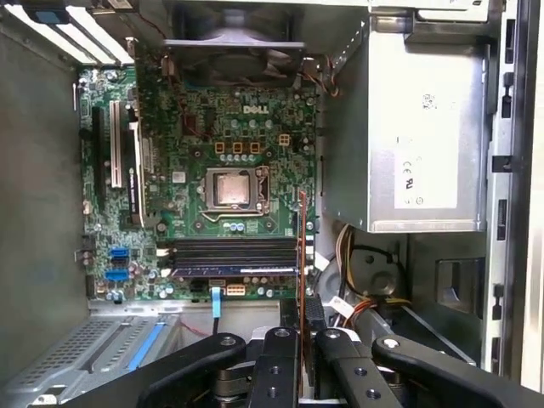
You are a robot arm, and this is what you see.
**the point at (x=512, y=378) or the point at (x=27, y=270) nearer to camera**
The point at (x=512, y=378).

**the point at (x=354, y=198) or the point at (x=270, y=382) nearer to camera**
The point at (x=270, y=382).

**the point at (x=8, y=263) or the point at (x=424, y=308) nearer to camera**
The point at (x=8, y=263).

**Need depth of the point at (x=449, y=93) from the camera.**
About 0.218 metres.

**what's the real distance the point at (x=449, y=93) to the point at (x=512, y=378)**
About 0.192 metres.

